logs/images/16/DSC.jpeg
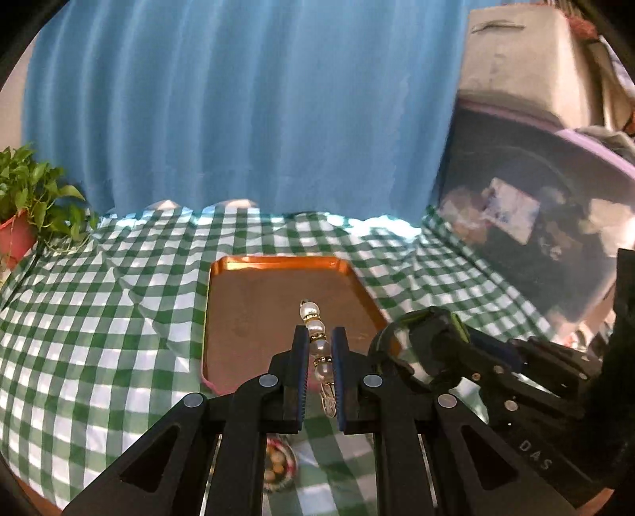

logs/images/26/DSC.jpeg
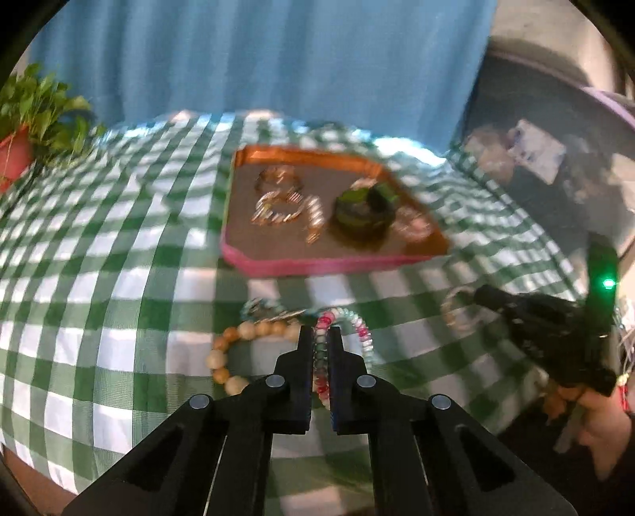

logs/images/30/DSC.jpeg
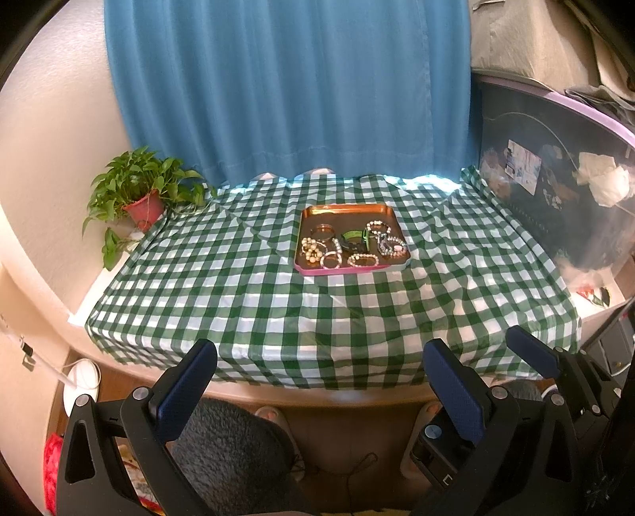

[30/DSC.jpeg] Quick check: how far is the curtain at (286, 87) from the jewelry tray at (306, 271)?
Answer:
About 57.7 cm
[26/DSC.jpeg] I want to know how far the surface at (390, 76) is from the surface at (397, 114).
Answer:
About 10.4 cm
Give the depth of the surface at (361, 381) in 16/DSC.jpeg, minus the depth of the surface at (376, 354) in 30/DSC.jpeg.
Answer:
-29.0 cm
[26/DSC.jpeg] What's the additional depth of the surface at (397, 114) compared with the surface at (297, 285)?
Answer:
About 29.3 cm
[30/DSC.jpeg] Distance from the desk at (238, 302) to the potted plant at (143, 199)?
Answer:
About 51.0 cm
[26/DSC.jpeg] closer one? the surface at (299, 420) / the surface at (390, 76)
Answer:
The surface at (299, 420)
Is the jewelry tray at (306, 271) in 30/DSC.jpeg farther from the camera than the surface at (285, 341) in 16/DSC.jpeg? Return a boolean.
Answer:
True
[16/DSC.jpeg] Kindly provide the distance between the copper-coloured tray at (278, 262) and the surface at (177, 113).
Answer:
About 42.2 cm
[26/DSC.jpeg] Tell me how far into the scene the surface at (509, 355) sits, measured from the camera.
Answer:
About 17.9 cm
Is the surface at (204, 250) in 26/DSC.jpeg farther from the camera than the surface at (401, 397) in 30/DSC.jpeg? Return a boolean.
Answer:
False
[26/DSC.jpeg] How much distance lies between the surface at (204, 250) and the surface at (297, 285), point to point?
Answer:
About 8.7 cm
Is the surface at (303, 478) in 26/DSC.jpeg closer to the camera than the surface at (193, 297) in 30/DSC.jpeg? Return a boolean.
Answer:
True
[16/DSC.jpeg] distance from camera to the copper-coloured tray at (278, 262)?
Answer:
About 43.7 cm
